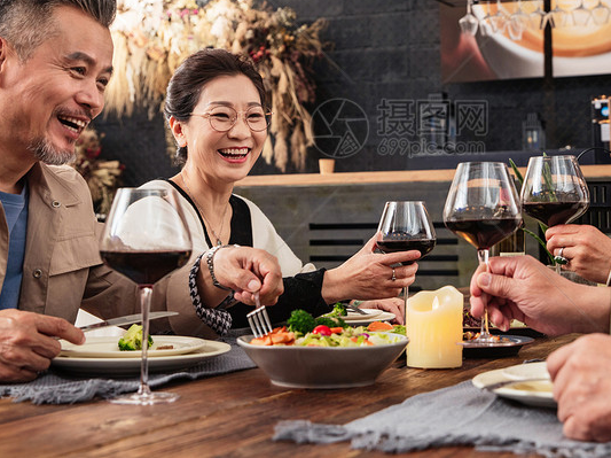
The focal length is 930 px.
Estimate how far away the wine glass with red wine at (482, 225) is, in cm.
146.2
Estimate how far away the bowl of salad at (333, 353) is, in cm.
122.5
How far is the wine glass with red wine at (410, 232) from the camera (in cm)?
154.3
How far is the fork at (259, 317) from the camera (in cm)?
153.7
